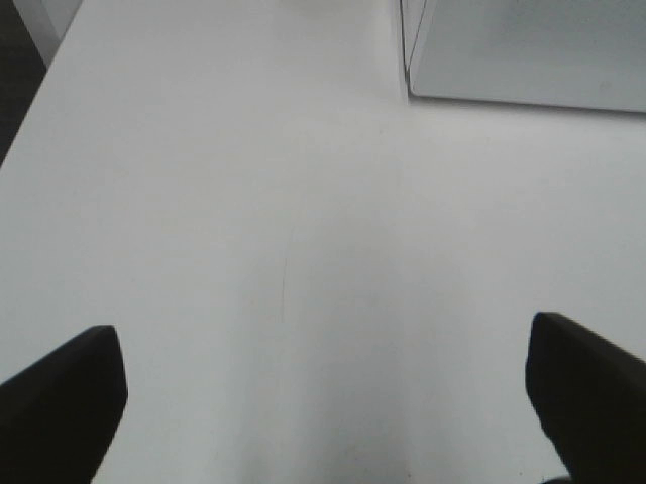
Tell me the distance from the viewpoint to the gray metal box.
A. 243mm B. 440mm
B
